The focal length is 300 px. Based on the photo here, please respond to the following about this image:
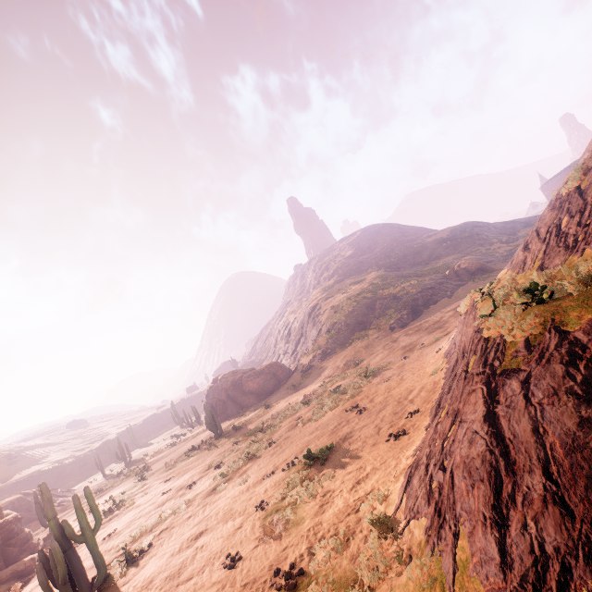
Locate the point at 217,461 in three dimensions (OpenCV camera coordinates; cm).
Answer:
(-460, 973, 1744)

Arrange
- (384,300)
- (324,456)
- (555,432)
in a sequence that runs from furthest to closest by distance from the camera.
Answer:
(384,300) → (324,456) → (555,432)

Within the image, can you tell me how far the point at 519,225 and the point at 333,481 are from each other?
7337 centimetres

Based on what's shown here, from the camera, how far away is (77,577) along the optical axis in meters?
9.68

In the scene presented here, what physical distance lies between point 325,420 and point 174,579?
8.64 metres

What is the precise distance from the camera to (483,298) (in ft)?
35.0

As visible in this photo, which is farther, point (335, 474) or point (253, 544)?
point (335, 474)

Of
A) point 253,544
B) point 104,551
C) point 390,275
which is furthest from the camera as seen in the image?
point 390,275

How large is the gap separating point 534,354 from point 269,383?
103 ft

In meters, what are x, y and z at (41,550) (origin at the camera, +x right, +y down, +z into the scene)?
(-8.29, 8.29, 9.63)

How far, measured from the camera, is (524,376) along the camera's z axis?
189 inches

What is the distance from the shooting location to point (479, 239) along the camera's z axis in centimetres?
5569

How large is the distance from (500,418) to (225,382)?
112 feet

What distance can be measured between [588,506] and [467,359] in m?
3.87

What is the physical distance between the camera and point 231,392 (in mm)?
34156

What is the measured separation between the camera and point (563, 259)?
785cm

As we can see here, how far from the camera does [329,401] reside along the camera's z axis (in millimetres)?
17906

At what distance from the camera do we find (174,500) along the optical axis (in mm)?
14742

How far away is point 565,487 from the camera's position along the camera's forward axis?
12.1ft

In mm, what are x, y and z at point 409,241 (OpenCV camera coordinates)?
(26151, -12488, 68312)

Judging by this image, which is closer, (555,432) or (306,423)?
(555,432)

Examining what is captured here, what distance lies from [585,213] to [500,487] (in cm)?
787

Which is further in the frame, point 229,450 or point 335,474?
point 229,450
